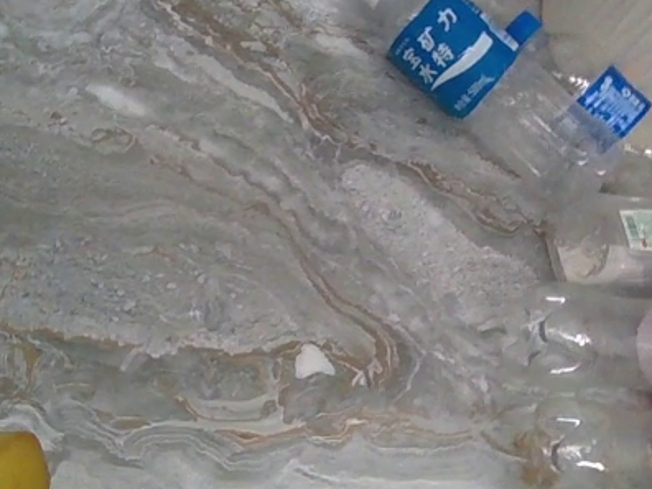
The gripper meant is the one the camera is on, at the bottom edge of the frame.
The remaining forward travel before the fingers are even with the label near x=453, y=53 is 34.8 centimeters.
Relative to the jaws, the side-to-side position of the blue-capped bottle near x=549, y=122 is 12.7 centimeters right.
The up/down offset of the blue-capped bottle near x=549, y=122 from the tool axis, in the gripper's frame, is 5.8 centimeters down.
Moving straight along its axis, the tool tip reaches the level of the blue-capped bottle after 36.5 centimeters.
